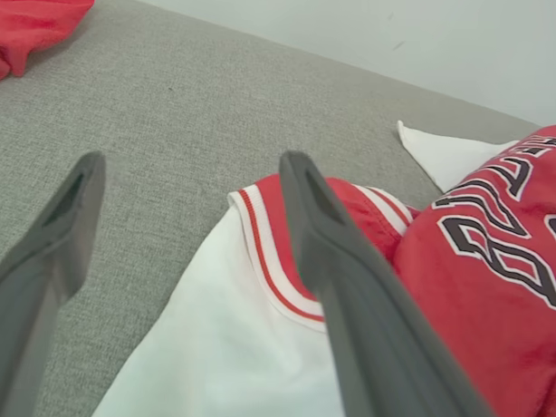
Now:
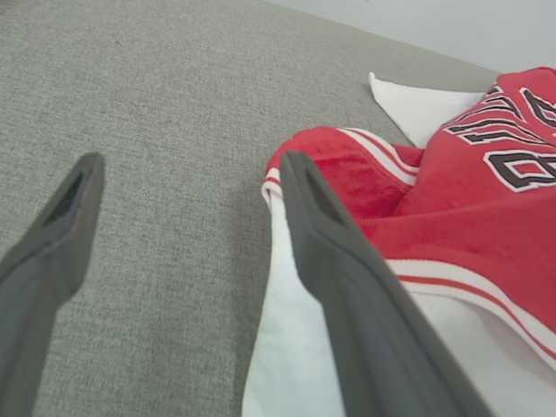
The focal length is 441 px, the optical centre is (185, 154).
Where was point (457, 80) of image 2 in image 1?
[484, 129]
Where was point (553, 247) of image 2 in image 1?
out of view
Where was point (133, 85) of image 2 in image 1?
[186, 129]
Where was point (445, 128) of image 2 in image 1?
[471, 175]
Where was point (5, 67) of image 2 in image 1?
[77, 110]
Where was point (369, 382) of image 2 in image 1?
on the gripper
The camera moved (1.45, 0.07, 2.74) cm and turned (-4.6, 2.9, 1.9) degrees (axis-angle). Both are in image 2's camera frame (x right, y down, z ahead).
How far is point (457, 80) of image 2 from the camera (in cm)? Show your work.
Match in image 1: (484, 129)
Lens distortion: too large to triangulate
Depth by eye ≈ 38.2 cm
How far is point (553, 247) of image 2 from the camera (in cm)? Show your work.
Match in image 1: out of view, so can't triangulate
Depth by eye ≈ 17.8 cm
